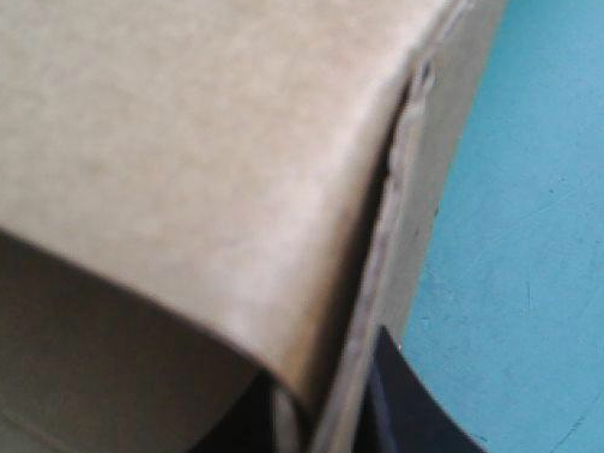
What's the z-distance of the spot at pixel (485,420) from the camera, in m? 0.229 meters
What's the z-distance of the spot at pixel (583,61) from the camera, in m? 0.320 meters
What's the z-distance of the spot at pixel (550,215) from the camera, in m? 0.274 meters
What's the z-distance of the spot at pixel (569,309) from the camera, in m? 0.250 meters
